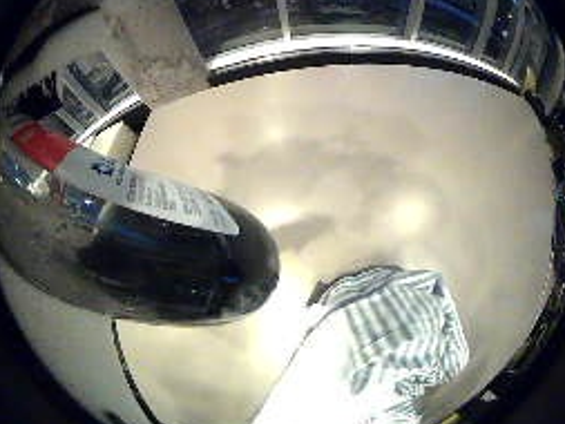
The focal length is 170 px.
What distance is there between the spot at (x=327, y=282) and the pale bench at pixel (x=376, y=168)?
Answer: Around 6.9 in.
Roughly how far is the spot at (x=304, y=175) from the spot at (x=237, y=135) in the actual scene?
Answer: Around 5.8 in.
Say how far the spot at (x=152, y=152) is from the spot at (x=304, y=152).
Answer: Around 13.5 in, point to point.
